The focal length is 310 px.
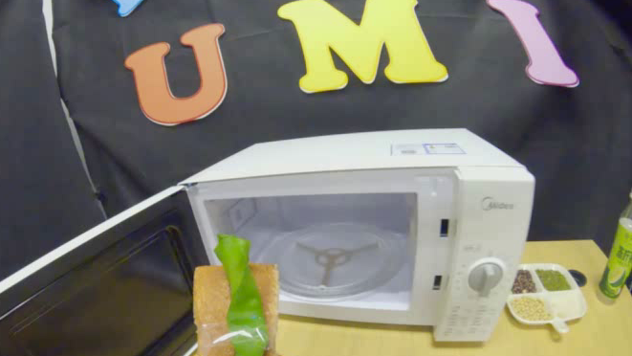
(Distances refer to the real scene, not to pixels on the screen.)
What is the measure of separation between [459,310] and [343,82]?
0.587m

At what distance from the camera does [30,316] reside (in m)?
0.160

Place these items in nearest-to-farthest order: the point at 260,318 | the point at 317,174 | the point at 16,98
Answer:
the point at 260,318 → the point at 317,174 → the point at 16,98

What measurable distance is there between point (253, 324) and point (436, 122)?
0.690m

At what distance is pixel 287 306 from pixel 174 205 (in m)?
0.235

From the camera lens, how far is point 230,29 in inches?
28.26

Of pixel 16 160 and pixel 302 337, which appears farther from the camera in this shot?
pixel 16 160

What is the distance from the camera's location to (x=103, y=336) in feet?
0.767

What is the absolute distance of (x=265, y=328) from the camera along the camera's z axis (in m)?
0.096

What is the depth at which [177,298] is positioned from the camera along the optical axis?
1.158 ft

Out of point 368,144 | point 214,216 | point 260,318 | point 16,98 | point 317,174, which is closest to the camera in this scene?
point 260,318

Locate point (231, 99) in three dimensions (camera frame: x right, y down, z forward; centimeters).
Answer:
(-20.7, -24.3, 77.3)

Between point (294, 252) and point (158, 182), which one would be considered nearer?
point (294, 252)

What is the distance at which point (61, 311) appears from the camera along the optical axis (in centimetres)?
19.5

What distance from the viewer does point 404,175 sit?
318 mm

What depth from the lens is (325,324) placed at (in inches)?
15.78

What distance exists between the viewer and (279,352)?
349 millimetres

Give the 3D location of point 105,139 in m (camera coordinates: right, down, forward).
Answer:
(-0.619, -0.166, 0.774)

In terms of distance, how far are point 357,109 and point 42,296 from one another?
27.91 inches

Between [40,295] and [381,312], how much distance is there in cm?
40.6

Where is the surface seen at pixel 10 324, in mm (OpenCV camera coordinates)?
(-263, 137, 138)

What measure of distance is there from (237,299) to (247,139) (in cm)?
72.8
